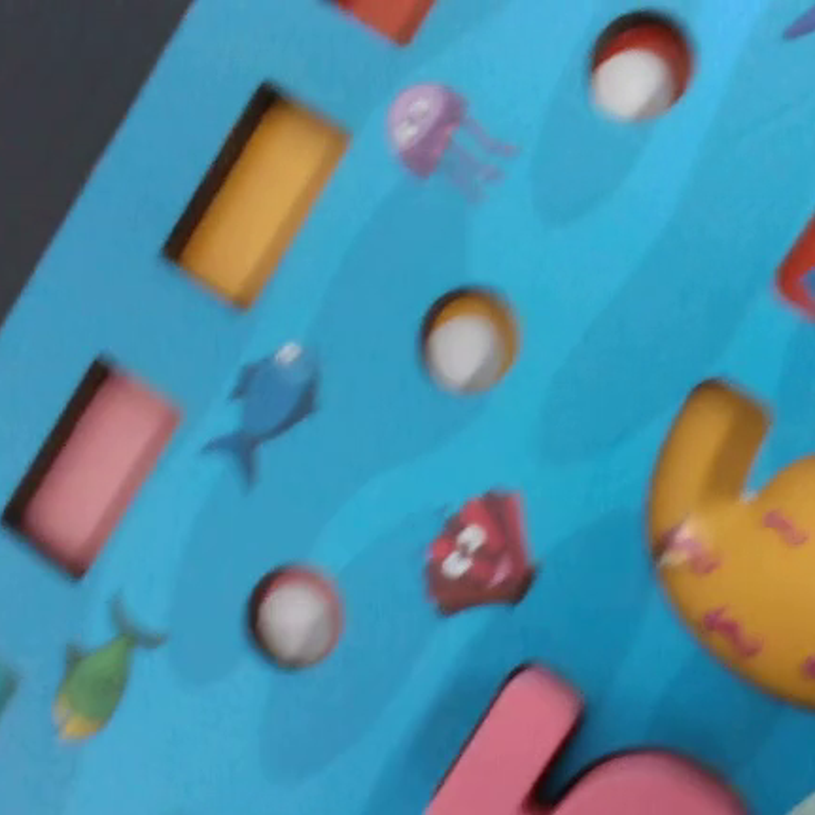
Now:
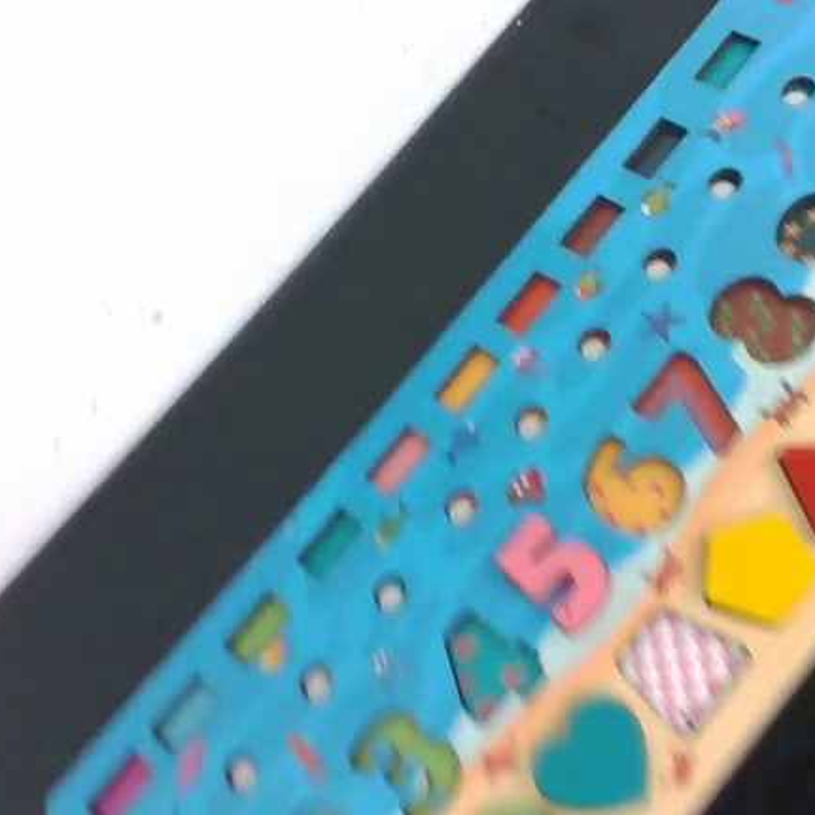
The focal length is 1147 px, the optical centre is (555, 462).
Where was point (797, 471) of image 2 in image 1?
out of view
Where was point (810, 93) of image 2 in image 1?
out of view
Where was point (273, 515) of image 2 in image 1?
out of view
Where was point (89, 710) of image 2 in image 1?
out of view
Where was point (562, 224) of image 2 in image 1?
out of view
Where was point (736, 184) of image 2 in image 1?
out of view
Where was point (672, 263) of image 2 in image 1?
out of view
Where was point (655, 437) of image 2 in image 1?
out of view
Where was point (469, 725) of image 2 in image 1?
out of view
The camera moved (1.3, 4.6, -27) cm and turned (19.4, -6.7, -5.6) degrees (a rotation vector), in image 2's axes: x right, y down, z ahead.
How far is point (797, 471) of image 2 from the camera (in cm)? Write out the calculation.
Match in image 1: out of view, so can't triangulate
Estimated depth ≈ 36.9 cm
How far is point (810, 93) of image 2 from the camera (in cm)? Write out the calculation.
Match in image 1: out of view, so can't triangulate
Estimated depth ≈ 43.6 cm
